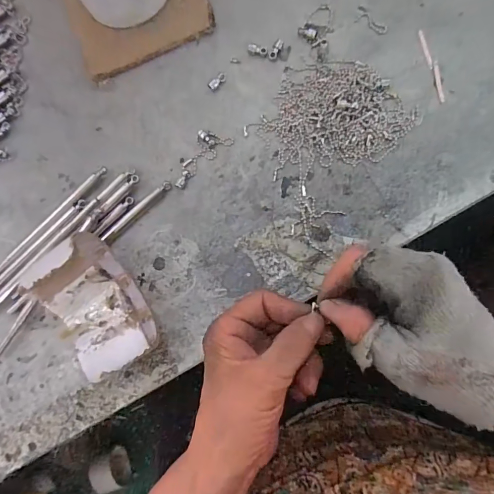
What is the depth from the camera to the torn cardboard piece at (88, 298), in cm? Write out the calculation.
Opposite edges: (51, 250), (133, 360)
Actual size across the view ≈ 10.0 cm
Apparent size = sqrt((133 - 51)^2 + (360 - 250)^2) = 137 px
Focal length ≈ 370 px
Distance = focal length * actual size / apparent size = 370 * 10.0 / 137 = 27.0 cm
